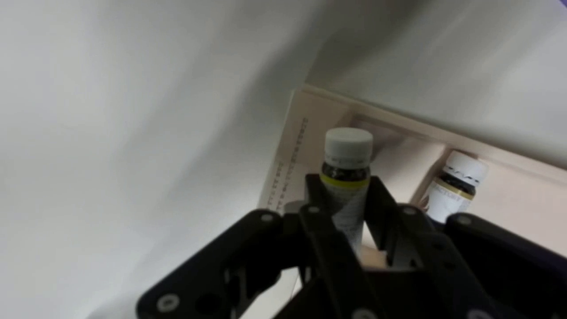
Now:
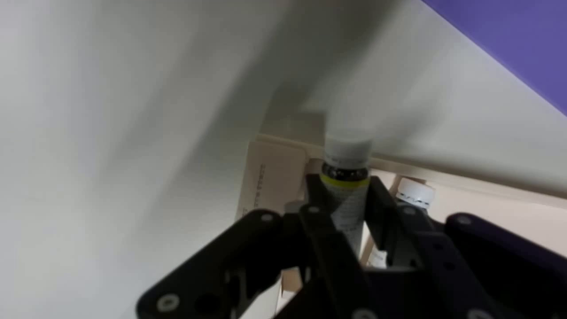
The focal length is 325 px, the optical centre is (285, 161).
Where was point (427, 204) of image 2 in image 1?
[476, 182]
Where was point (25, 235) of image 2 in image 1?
[61, 162]
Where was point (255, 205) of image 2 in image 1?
[291, 161]
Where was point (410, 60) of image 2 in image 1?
[484, 16]
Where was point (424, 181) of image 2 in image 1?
[477, 156]
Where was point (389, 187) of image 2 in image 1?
[435, 157]
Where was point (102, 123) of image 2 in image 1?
[142, 55]
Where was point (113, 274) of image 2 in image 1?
[142, 210]
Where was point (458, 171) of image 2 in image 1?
[516, 148]
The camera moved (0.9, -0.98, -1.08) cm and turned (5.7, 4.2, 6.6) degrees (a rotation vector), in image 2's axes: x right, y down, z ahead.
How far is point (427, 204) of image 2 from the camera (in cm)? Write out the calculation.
In image 1: (476, 182)
Lens distortion: small
Corrected for the turn = (476, 182) rotated by (-5.7, -4.2, -6.6) degrees = (450, 193)
Parallax in x = 450 − 427 = 23 px
Pixels from centre = 450 − 285 = 165 px
Depth = (focal length × move right − pixels from centre × move ahead) ÷ parallax = (325 × 0.9 − 165 × (-1.08)) ÷ 23 = (292.5 − (-178.2)) ÷ 23 = 470.7 ÷ 23 = 20.5 cm
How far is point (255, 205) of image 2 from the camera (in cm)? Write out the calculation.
In image 1: (291, 161)
Lens distortion: small
Corrected for the turn = (291, 161) rotated by (-5.7, -4.2, -6.6) degrees = (269, 194)
Parallax in x = 269 − 255 = 14 px
Pixels from centre = 269 − 285 = -16 px
Depth = (focal length × move right − pixels from centre × move ahead) ÷ parallax = (325 × 0.9 − (-16) × (-1.08)) ÷ 14 = (292.5 − 17.28) ÷ 14 = 275.22 ÷ 14 = 19.7 cm
